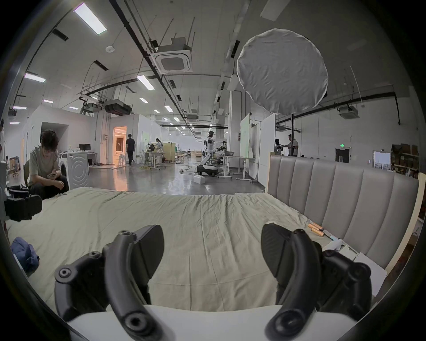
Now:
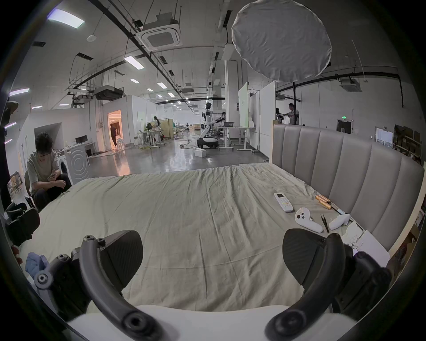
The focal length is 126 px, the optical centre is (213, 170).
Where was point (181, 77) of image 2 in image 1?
[188, 103]
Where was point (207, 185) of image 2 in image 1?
[202, 211]
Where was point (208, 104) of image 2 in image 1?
[211, 132]
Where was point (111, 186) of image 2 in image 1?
[109, 199]
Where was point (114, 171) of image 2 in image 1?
[112, 186]
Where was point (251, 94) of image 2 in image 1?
[252, 125]
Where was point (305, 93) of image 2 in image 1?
[305, 124]
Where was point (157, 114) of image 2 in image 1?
[161, 137]
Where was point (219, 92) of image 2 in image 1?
[222, 121]
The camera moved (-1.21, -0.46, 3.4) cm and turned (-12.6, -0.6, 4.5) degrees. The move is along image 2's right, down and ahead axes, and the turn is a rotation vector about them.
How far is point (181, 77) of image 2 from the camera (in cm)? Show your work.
Match in image 1: (188, 103)
Lens distortion: too large to triangulate
Estimated depth ≈ 599.1 cm
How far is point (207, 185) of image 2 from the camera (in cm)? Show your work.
Match in image 1: (202, 211)
Lens distortion: small
Corrected for the turn = (202, 211) rotated by (12.6, 0.6, -4.5) degrees = (206, 183)
Parallax in y = 183 - 185 = -2 px, too small to triangulate
Estimated depth ≈ 72.2 cm
